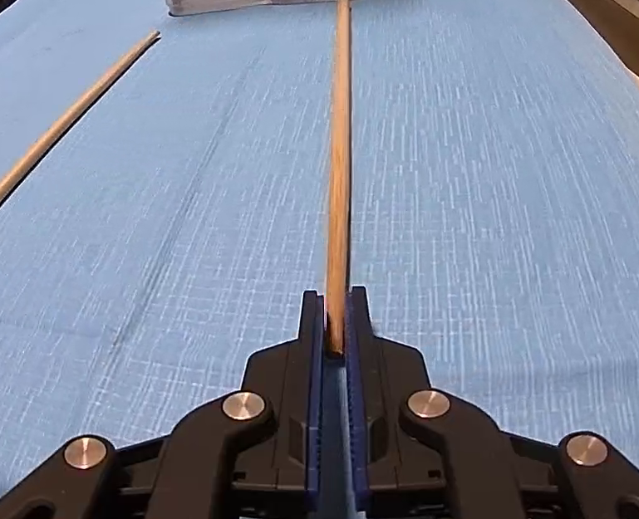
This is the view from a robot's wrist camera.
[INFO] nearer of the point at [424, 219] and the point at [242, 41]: point at [424, 219]
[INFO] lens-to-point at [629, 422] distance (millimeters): 103
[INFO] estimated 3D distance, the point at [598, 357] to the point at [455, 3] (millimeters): 243
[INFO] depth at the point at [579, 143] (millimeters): 172
